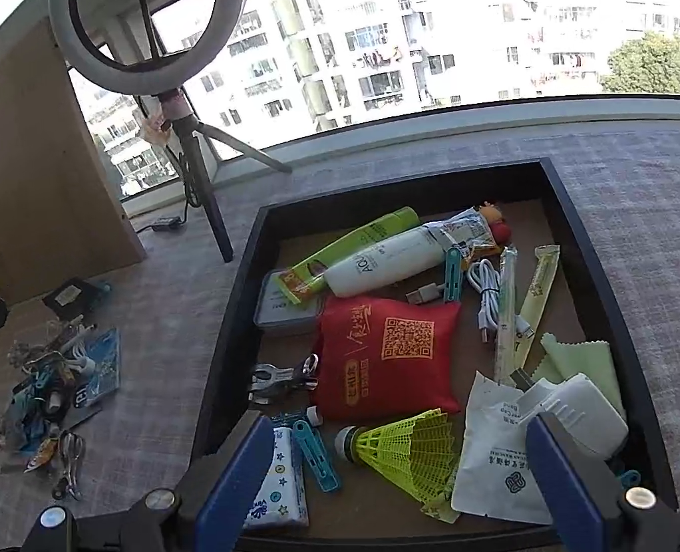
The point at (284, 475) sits 10.2 inches from the camera.
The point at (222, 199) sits 24.0 inches from the camera.
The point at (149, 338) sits 17.7 inches from the camera.
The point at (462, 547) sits 7.0 inches from the camera.
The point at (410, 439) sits 8.9 inches from the camera.
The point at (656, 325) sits 10.4 inches from the camera.
